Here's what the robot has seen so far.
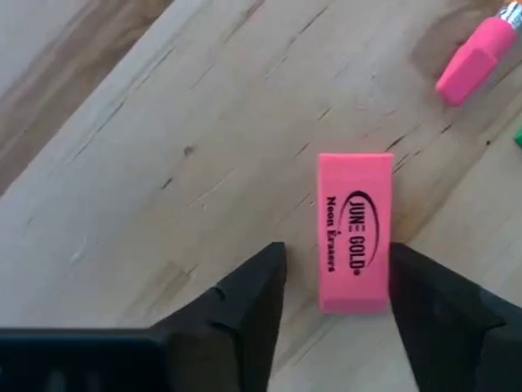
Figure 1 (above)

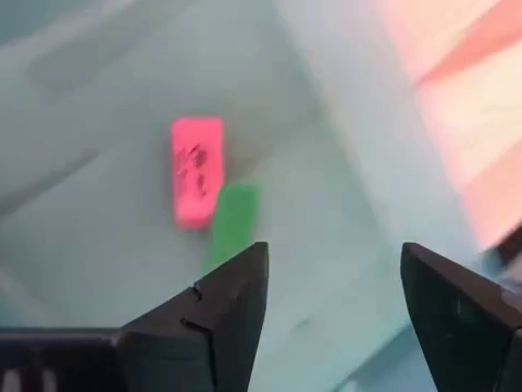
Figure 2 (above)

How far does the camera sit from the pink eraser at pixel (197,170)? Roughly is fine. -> about 17 cm
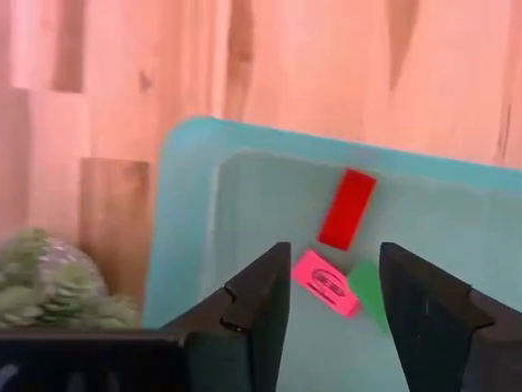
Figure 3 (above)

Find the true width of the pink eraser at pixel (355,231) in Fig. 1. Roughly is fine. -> about 2 cm
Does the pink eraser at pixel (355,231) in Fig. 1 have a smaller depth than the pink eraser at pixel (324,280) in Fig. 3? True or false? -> true
